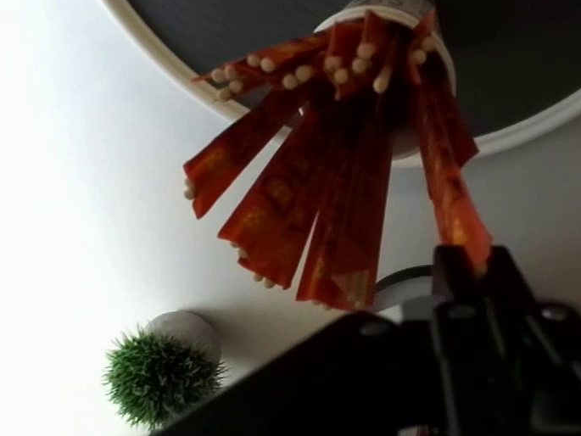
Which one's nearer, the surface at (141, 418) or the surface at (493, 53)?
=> surface at (493, 53)
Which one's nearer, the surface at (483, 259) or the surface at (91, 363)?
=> surface at (483, 259)
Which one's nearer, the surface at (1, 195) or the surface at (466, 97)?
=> surface at (466, 97)
